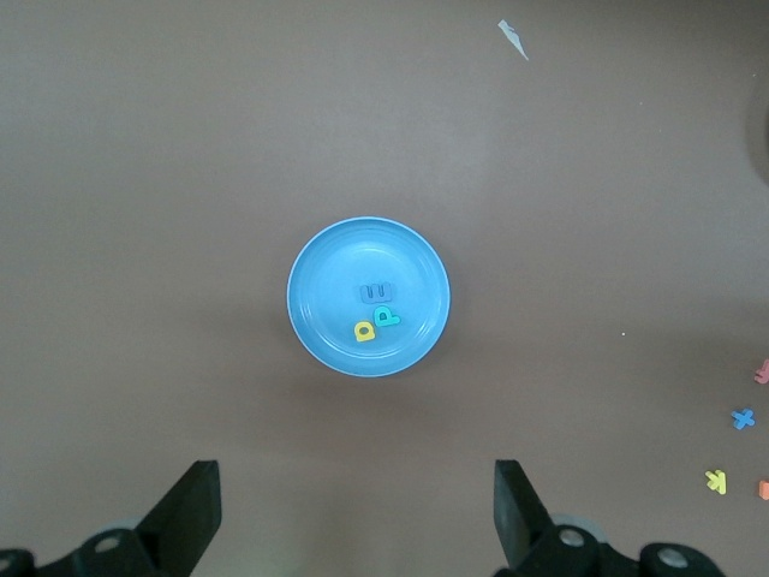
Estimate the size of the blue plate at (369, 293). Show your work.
True size ≈ 19.7 cm
Edge pixels: (296, 260), (440, 332)
Size in the image = √((440 − 296)² + (332 − 260)²) = 161 px
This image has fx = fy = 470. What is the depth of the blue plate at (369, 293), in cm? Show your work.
Distance from the camera = focal length × true size ÷ size in the image = 470 × 19.7 ÷ 161 = 57.5 cm
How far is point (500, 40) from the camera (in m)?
0.549
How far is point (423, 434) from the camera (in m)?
0.622
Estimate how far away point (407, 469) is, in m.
0.630
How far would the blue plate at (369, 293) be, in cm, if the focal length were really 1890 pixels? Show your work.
Distance from the camera = focal length × true size ÷ size in the image = 1890 × 19.7 ÷ 161 = 231.3 cm
